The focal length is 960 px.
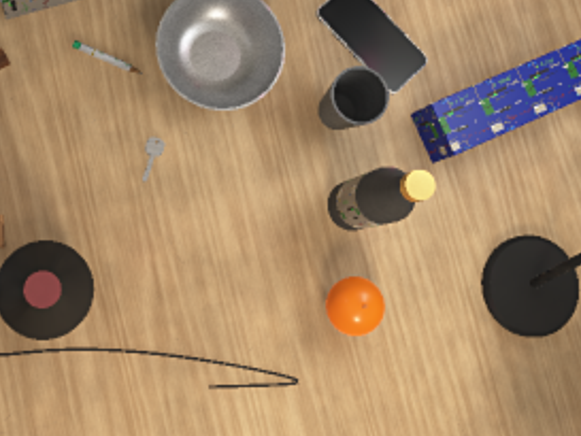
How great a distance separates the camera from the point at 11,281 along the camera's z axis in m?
0.822

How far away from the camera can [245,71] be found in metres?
1.147

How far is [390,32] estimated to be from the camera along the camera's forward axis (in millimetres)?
1190

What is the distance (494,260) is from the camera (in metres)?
1.187

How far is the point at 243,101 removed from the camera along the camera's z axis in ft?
3.661

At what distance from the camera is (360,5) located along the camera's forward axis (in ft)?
3.884

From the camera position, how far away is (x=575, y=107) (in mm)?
1247

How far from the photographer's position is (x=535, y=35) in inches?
48.92

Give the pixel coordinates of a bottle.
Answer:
(43, 290)
